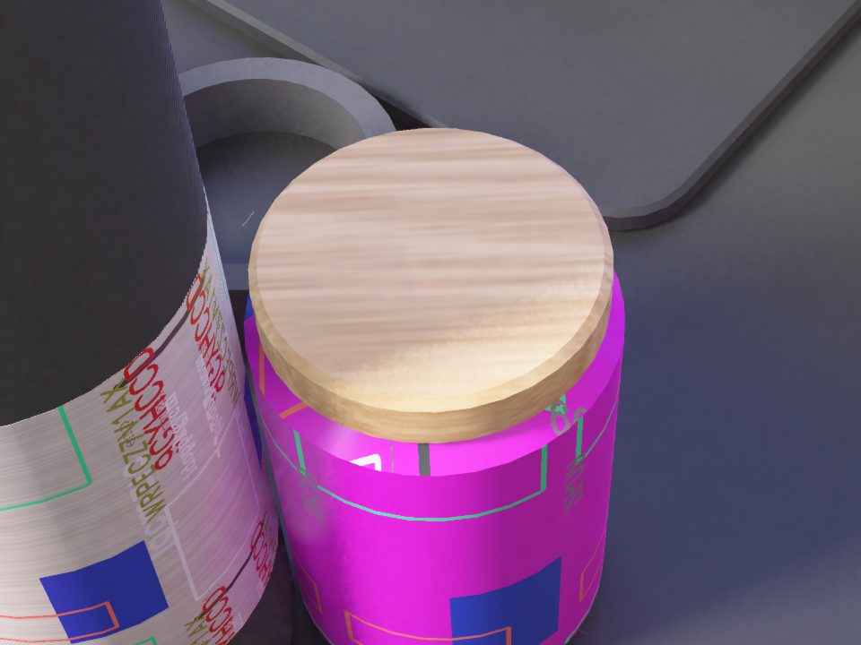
Measured in 3D, the distance from the jar @ (439, 388) to the spot at pixel (158, 504) is 61 millimeters.
The distance between the lens and the spot at pixel (98, 516) is 311 millimeters.
From the look of it, the jar @ (439, 388) is 311 millimeters from the camera.
Checking the spot at pixel (442, 70) against the spot at pixel (370, 294), the one with less depth is the spot at pixel (370, 294).
Of the spot at pixel (403, 126) and the spot at pixel (158, 504), the camera is farther from the spot at pixel (403, 126).
From where the picture was taken, the spot at pixel (98, 315) is about 272 millimeters away.
From the look of it, the spot at pixel (510, 368) is 313 millimeters from the camera.
